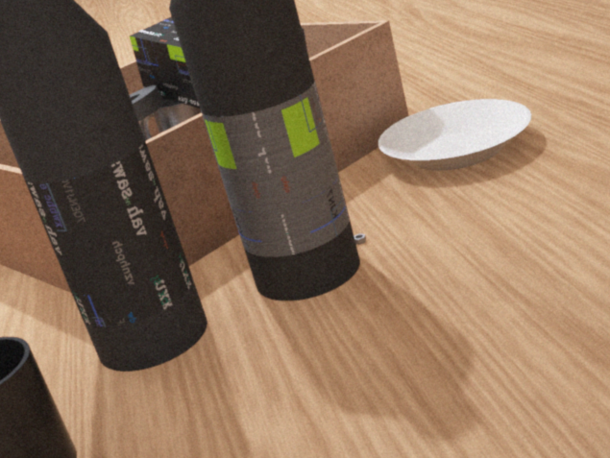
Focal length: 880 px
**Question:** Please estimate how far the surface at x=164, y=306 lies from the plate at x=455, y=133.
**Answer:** Approx. 40.2 cm.

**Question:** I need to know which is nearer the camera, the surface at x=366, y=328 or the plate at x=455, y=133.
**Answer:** The surface at x=366, y=328.

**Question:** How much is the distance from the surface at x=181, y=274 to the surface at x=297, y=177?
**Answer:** Approx. 11.1 cm.

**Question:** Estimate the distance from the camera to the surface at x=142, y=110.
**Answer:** Approx. 90.4 cm.

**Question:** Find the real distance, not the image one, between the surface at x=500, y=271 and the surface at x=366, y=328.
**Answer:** Approx. 11.1 cm.

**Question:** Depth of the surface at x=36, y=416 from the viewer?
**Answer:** Approx. 53.2 cm.

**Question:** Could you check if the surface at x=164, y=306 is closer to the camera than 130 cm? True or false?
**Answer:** True.

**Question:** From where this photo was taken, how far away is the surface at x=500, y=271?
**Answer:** Approx. 64.7 cm.

